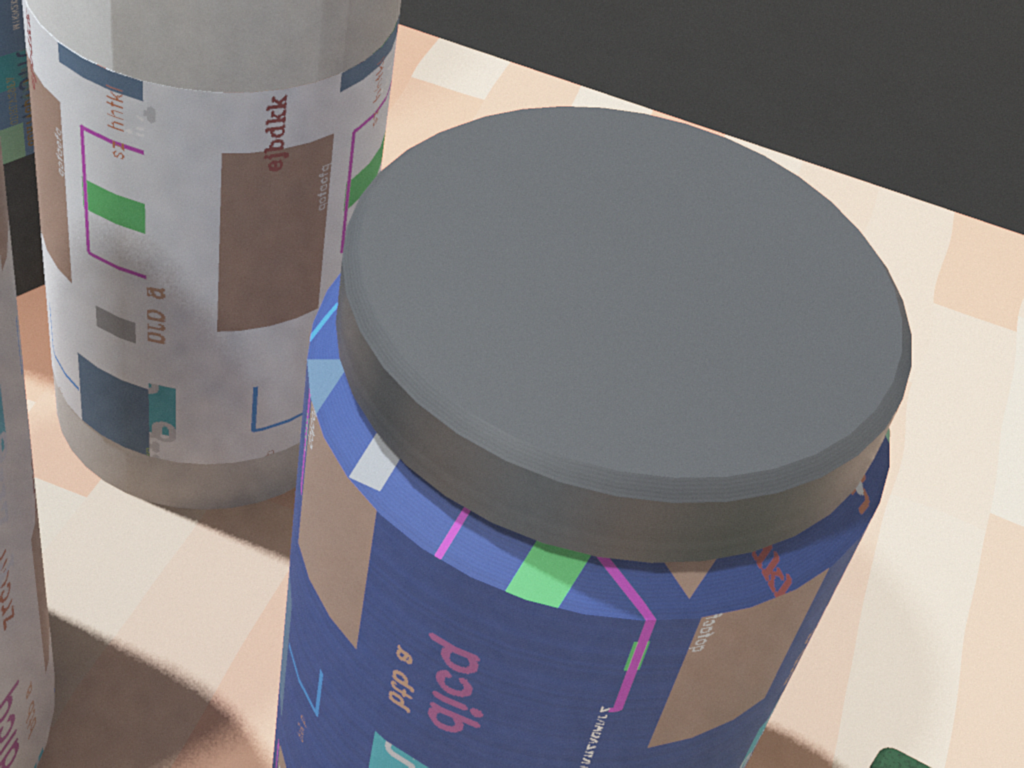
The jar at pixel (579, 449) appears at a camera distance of 170 mm.
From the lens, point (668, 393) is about 179 mm away.
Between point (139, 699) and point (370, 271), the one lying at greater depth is point (139, 699).
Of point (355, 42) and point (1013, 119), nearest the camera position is point (355, 42).
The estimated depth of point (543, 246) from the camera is 195 mm.
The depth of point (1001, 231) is 444 mm.
